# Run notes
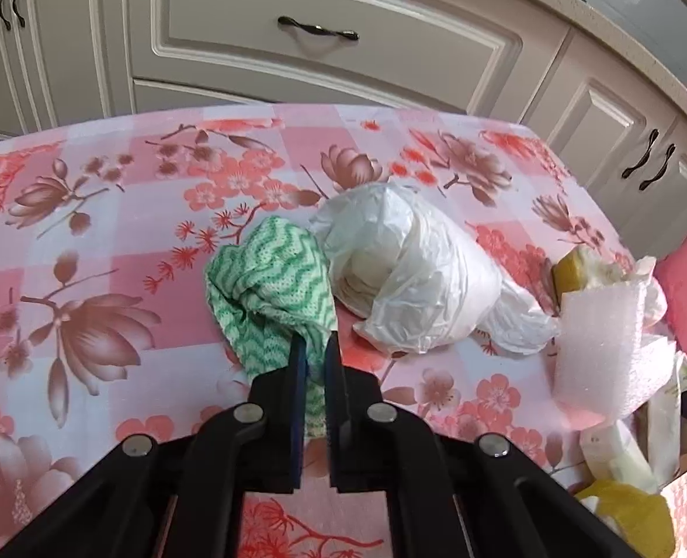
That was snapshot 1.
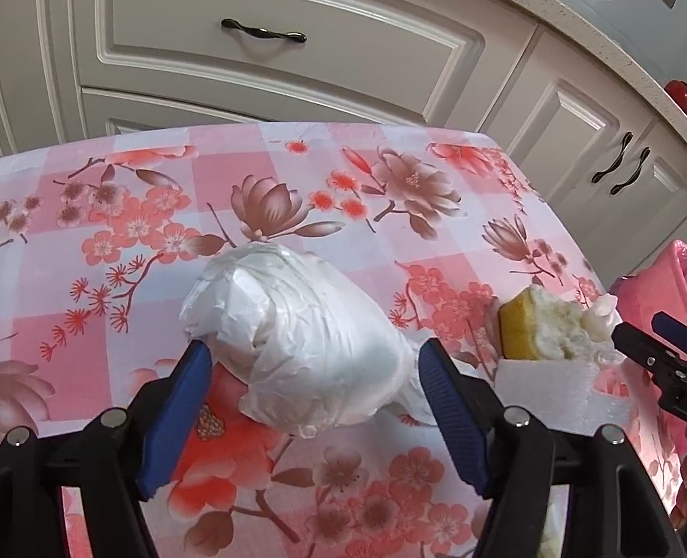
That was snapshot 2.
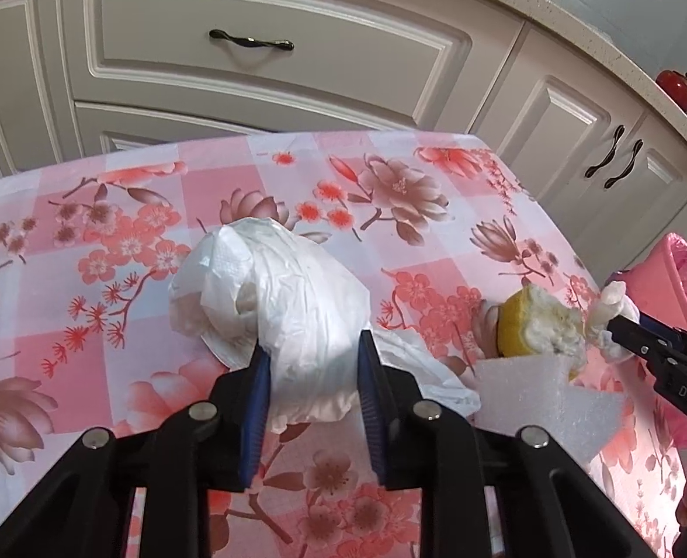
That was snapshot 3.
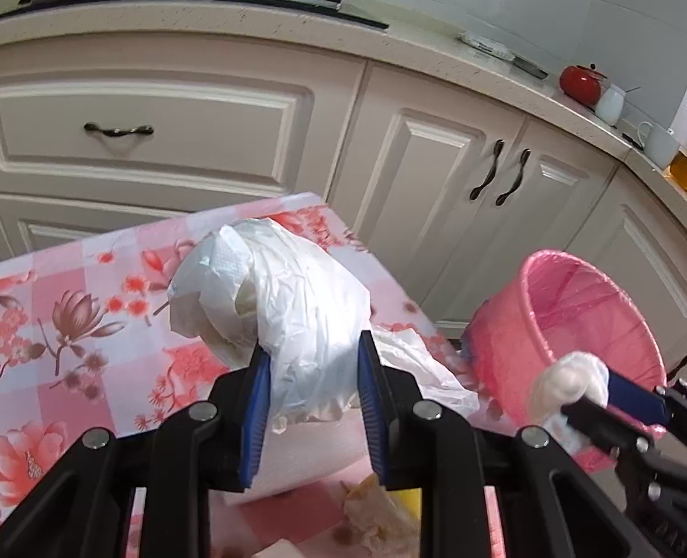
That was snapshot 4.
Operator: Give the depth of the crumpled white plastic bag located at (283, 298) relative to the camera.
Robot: 0.097m
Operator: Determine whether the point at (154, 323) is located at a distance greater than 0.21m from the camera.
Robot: Yep
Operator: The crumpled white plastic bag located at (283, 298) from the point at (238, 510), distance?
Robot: 0.176m
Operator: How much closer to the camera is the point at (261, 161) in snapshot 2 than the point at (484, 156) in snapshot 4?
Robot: 0.337m
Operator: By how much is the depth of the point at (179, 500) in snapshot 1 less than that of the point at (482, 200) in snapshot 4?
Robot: 0.605m
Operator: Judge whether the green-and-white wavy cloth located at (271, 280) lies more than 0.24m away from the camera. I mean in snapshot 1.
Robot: Nope
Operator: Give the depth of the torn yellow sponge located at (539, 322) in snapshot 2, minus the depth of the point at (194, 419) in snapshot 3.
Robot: 0.124m
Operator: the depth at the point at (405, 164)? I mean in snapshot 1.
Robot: 0.270m
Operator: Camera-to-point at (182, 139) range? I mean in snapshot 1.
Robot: 0.228m
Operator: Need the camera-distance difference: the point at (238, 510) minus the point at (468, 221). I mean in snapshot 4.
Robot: -0.505m
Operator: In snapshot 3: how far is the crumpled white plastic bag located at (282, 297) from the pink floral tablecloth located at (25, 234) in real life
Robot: 0.201m
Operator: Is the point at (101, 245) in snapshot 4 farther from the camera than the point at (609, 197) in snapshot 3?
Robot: Nope
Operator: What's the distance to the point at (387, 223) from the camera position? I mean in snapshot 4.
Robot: 0.679m
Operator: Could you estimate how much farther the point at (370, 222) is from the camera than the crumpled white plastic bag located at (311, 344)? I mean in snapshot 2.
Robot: 0.128m
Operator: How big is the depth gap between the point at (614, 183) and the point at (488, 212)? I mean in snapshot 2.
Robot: 0.260m
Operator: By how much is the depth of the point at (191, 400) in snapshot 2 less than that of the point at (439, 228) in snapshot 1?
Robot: 0.033m
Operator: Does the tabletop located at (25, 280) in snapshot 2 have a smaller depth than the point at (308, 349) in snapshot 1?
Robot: Nope
